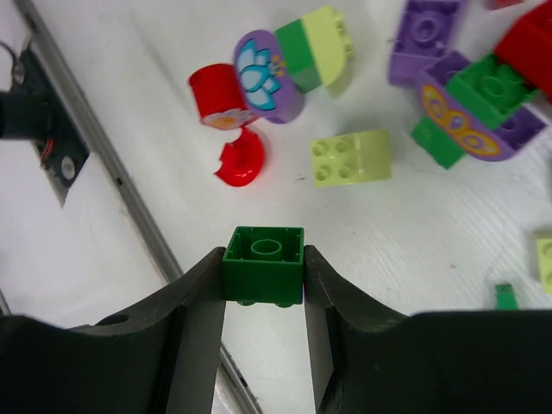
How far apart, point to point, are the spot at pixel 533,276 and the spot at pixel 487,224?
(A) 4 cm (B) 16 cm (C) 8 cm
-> A
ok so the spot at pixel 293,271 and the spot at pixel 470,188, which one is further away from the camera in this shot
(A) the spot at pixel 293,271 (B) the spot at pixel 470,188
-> B
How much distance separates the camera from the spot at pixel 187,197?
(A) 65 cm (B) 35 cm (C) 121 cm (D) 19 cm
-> B
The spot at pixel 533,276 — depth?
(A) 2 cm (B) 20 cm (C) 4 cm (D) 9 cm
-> B
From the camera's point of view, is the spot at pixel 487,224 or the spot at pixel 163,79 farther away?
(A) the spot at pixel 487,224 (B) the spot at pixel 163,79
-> B
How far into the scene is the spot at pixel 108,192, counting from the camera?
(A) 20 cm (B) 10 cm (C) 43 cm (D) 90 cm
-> C
